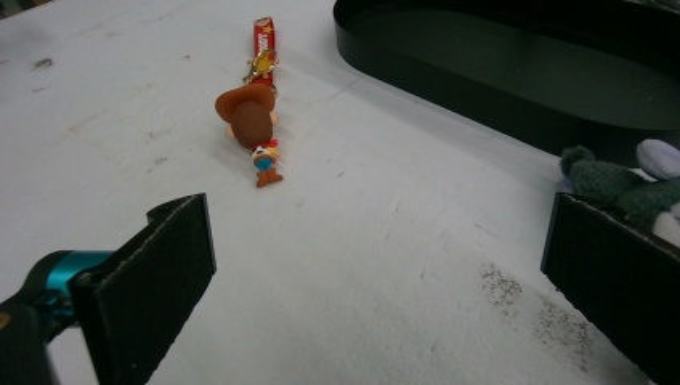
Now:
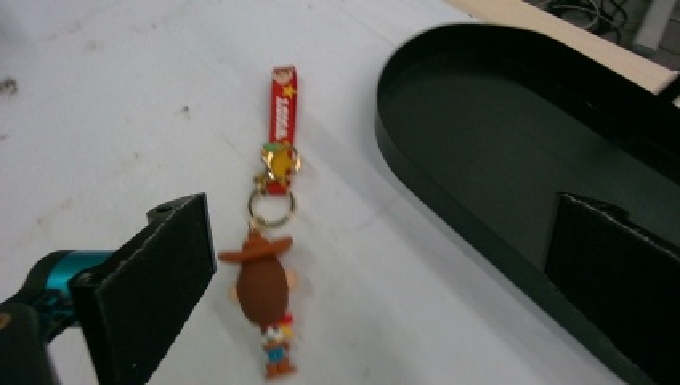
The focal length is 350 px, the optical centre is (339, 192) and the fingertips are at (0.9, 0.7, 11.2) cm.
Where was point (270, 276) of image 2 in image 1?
[256, 111]
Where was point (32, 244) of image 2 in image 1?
[67, 141]
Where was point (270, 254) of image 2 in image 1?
[255, 97]
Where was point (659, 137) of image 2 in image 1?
[558, 21]
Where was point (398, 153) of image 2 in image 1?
[355, 39]
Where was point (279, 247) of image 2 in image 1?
[263, 93]
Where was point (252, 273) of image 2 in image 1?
[242, 109]
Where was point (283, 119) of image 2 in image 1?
[264, 46]
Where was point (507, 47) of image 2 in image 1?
out of view
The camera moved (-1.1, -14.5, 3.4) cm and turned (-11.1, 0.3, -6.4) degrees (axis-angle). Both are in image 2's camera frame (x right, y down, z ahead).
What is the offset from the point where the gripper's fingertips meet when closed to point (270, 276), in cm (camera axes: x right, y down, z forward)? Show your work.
Match in image 1: (256, 111)
Lens distortion: small
Without the rotation = (256, 111) rotated by (11.1, -0.3, 6.4) degrees = (262, 25)
Disparity in y = 25 - 276 = -251 px
Pixels from centre = 25 - 192 = -167 px
Depth = (focal length × move down - pixels from centre × move ahead) / disparity = (350 × (-14.5) - (-167) × 3.4) / (-251) = (-5075 - (-567.8)) / (-251) = -4507.2 / (-251) = 18.0 cm
Right of the camera = (x - centre x) × depth / focal length = (270 - 339) × 18.0 / 350 = -3.5 cm
Down from the camera = (y - centre y) × depth / focal length = (276 - 192) × 18.0 / 350 = 4.3 cm
Offset = (right, down, depth) - fingertips = (-3.5, 4.3, 18.0) - (0.9, 0.7, 11.2) = (-4.4, 3.6, 6.8) cm
Between the fingers? no
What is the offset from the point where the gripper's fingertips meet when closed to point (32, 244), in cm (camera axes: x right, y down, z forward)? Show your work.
Match in image 1: (67, 141)
Lens distortion: small
Without the rotation = (67, 141) rotated by (11.1, -0.3, 6.4) degrees = (60, 36)
Disparity in y = 36 - 244 = -208 px
Pixels from centre = 36 - 192 = -156 px
Depth = (focal length × move down - pixels from centre × move ahead) / disparity = (350 × (-14.5) - (-156) × 3.4) / (-208) = (-5075 - (-530.4)) / (-208) = -4544.6 / (-208) = 21.8 cm
Right of the camera ≈ -19.3 cm
Down from the camera ≈ 3.3 cm
Offset = (right, down, depth) - fingertips = (-19.3, 3.3, 21.8) - (0.9, 0.7, 11.2) = (-20.2, 2.6, 10.6) cm
Between the fingers? no
